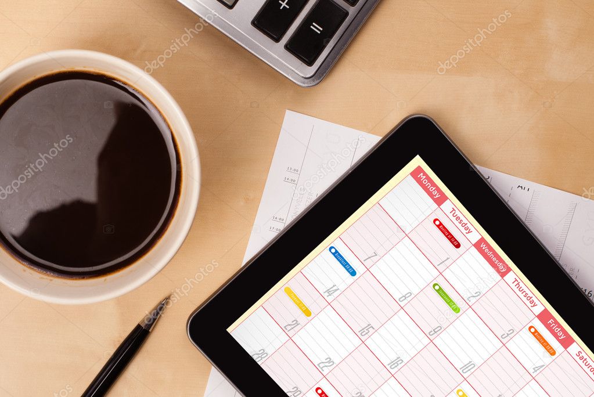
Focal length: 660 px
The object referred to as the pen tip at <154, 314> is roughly 1.3 centimetres long.
